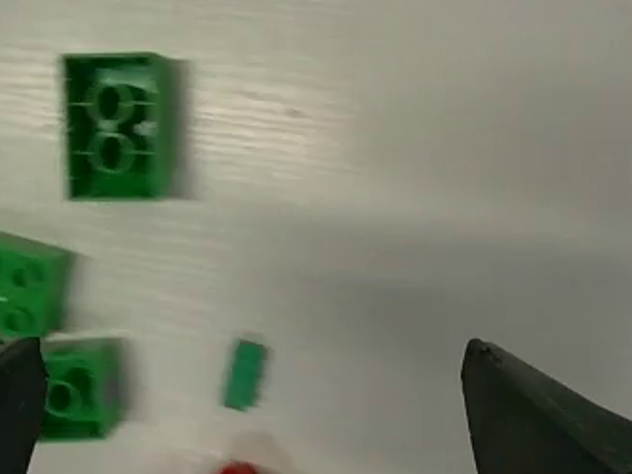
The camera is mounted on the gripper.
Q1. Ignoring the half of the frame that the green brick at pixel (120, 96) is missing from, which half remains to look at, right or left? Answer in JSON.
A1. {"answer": "left"}

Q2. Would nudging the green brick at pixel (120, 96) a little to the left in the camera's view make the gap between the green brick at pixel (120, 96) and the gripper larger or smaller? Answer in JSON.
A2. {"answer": "larger"}

